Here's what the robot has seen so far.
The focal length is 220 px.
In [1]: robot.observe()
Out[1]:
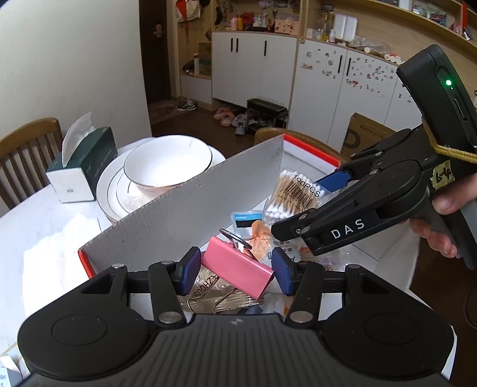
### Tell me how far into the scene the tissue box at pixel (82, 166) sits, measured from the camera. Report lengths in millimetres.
285

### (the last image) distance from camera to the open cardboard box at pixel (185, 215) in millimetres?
224

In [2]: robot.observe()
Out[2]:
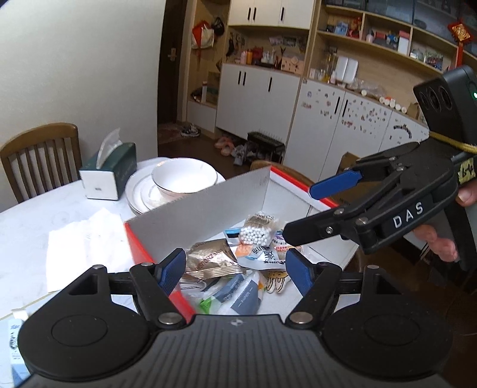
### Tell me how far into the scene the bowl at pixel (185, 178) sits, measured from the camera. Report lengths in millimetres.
413

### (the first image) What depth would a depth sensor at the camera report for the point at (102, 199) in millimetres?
266

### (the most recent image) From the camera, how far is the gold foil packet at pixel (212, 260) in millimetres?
278

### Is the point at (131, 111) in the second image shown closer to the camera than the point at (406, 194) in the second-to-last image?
No

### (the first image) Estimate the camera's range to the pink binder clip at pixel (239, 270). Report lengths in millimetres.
143

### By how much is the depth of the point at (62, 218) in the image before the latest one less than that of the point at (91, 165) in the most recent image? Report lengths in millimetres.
96

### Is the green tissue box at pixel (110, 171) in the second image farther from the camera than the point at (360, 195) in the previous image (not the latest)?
Yes

